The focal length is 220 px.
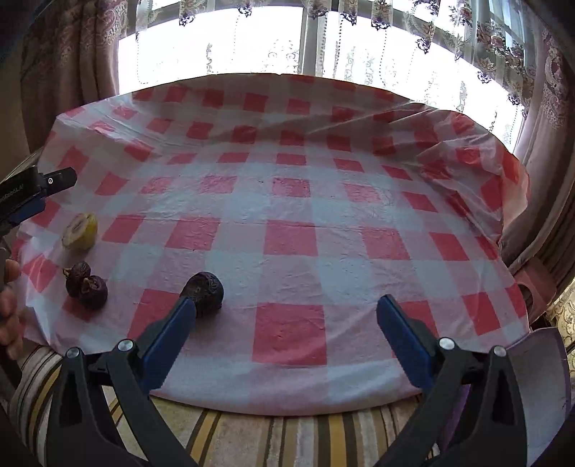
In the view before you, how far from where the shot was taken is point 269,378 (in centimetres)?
13.6

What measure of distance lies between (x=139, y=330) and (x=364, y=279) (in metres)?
0.219

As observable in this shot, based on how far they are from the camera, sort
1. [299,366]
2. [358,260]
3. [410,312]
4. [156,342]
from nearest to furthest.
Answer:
[156,342]
[299,366]
[410,312]
[358,260]

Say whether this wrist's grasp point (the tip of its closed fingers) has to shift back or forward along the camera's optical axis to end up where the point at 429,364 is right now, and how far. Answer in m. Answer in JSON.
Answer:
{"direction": "back", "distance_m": 0.073}

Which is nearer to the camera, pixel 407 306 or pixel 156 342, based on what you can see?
pixel 156 342

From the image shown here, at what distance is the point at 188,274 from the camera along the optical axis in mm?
202

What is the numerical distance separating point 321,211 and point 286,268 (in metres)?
0.109

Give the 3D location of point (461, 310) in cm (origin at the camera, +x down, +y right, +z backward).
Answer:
(8.2, 19.4, -17.8)

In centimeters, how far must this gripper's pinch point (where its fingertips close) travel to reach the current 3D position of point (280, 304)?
6.2

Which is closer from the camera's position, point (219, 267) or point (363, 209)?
point (219, 267)

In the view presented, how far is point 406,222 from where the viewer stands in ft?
0.943

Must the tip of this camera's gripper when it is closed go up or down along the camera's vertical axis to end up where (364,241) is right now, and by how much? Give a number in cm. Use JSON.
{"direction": "up", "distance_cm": 3.0}

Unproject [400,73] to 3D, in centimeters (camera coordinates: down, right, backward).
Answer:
(-51.2, 35.9, -48.5)

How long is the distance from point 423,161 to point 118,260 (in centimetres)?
58.6

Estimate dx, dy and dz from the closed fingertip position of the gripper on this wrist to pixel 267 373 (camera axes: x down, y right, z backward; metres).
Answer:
(0.064, -0.015, -0.010)

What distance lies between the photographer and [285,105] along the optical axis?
0.501 m

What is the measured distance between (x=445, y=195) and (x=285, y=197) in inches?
12.92

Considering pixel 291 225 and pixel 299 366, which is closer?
pixel 299 366

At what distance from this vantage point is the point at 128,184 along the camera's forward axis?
13.06 inches

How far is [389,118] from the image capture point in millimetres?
463

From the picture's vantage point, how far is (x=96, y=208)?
0.904 ft

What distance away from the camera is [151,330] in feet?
0.238

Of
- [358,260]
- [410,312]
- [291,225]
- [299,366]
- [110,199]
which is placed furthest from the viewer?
[110,199]

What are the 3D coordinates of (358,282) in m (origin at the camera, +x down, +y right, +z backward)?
(0.045, 0.071, -0.207)

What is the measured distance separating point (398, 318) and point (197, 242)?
215mm

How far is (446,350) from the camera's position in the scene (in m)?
0.056

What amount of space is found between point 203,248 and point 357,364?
0.188 meters
